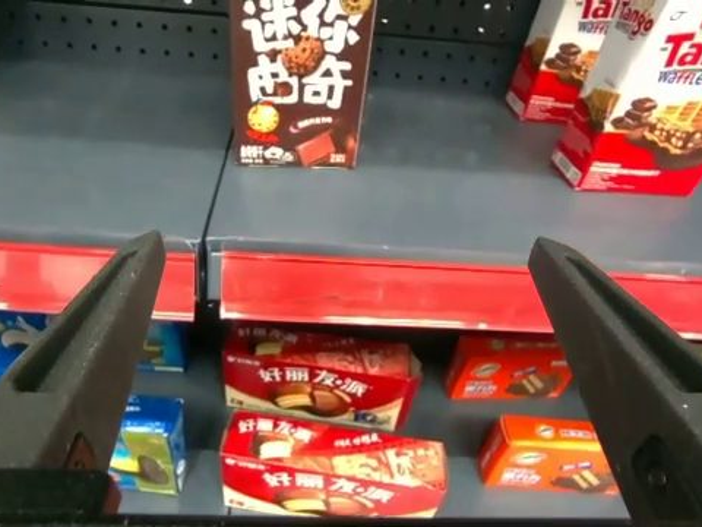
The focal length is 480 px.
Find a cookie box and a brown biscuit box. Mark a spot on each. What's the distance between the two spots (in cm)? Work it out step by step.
Cookie box: at (304, 467), depth ≈ 47.6 cm
Brown biscuit box: at (300, 38), depth ≈ 28.6 cm
Difference in the image plane ≈ 34.0 cm
Depth difference = 47.6 - 28.6 = 19.0 cm
Distance = √(difference in the image plane² + depth difference²) = √(34.0² + 19.0²) = 38.9 cm
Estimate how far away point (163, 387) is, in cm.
64.6
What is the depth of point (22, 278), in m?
0.264
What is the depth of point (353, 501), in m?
0.495
